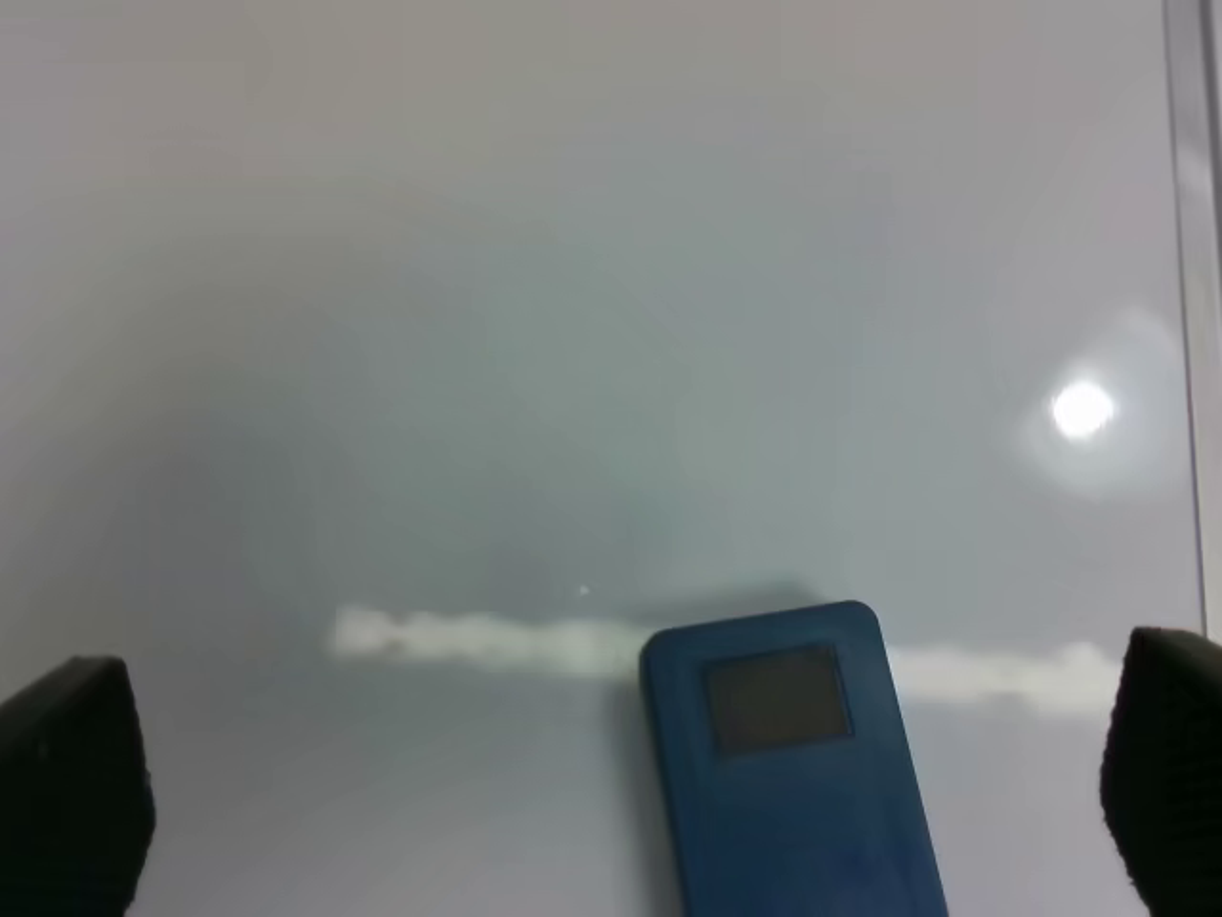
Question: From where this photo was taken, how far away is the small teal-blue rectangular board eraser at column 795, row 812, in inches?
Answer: 9.1 inches

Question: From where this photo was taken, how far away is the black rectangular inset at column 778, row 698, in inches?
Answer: 9.4 inches

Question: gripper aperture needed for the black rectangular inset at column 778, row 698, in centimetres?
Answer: 1.9 centimetres

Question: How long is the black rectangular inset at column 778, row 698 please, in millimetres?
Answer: 27 millimetres

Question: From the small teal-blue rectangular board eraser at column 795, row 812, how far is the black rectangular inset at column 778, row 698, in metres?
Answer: 0.023 metres

